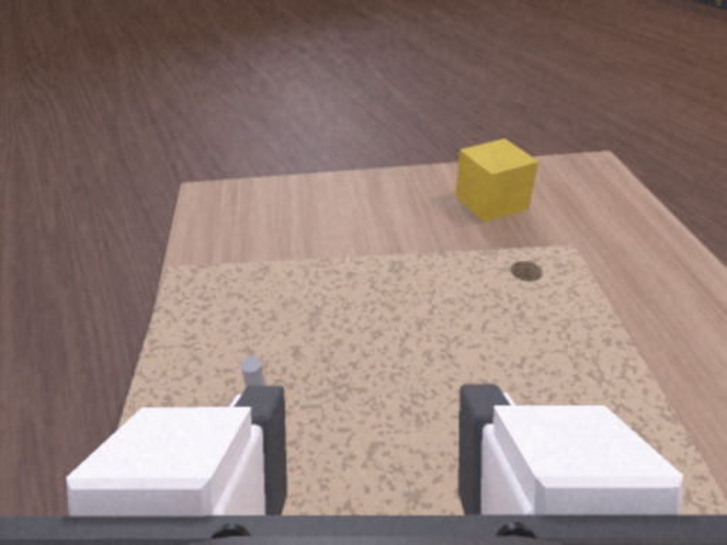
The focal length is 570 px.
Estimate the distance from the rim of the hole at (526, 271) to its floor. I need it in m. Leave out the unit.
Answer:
0.008
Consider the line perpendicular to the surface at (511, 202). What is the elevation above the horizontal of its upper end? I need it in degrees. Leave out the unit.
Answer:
0
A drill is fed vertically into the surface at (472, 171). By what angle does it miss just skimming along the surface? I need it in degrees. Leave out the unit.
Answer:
1
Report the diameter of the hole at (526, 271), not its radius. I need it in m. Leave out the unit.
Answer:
0.013
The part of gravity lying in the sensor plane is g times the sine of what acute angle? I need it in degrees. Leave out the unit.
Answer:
51
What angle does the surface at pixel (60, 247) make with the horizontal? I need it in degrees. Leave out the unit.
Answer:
0
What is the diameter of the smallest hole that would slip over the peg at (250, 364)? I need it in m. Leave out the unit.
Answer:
0.006
